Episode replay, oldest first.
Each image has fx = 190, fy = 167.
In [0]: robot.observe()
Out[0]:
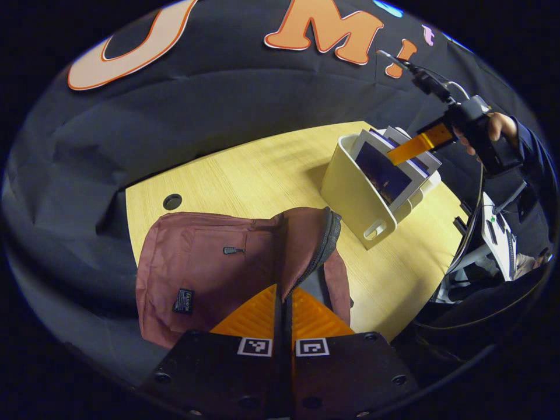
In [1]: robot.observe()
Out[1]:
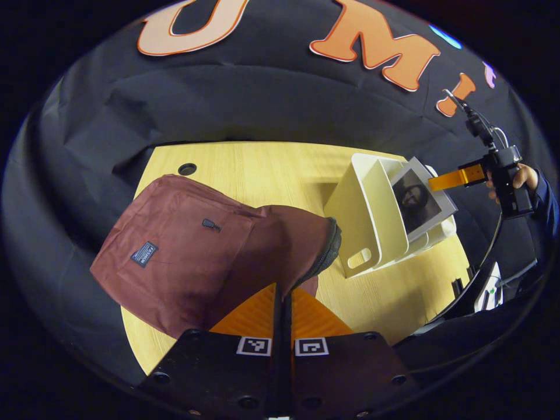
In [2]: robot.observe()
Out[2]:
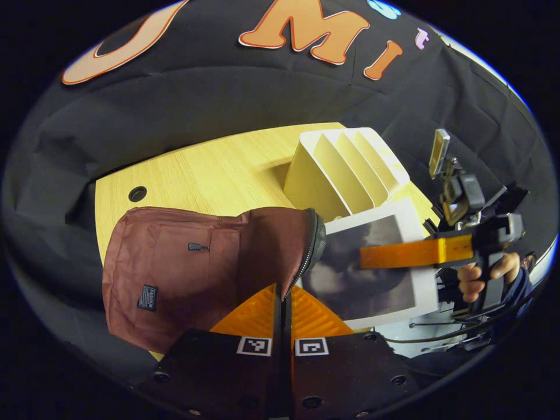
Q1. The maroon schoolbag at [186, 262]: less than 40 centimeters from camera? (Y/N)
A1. Y.

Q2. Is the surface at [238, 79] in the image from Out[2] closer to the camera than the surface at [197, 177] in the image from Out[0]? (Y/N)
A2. Y.

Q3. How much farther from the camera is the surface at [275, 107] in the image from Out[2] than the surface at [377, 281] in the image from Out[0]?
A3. 16 centimeters.

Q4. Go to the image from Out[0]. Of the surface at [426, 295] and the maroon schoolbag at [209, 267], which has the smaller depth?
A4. The maroon schoolbag at [209, 267].

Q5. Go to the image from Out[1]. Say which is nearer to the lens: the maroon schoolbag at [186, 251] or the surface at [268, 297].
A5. The surface at [268, 297].

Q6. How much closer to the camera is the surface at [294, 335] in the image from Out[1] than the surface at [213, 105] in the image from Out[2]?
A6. 33 centimeters.

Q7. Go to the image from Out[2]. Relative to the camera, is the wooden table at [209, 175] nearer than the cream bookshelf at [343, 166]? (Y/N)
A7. N.

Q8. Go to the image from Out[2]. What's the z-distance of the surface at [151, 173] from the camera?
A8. About 45 centimeters.

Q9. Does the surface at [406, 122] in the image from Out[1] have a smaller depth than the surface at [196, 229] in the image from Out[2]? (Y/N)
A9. N.

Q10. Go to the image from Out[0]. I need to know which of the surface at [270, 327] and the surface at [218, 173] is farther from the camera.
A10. The surface at [218, 173].

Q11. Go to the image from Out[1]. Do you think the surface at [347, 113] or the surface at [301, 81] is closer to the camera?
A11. The surface at [301, 81].

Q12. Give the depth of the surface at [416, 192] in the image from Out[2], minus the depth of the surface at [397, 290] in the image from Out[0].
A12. 35 centimeters.

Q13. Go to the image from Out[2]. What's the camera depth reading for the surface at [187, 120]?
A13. About 40 centimeters.

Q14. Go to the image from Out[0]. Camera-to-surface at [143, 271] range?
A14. About 24 centimeters.

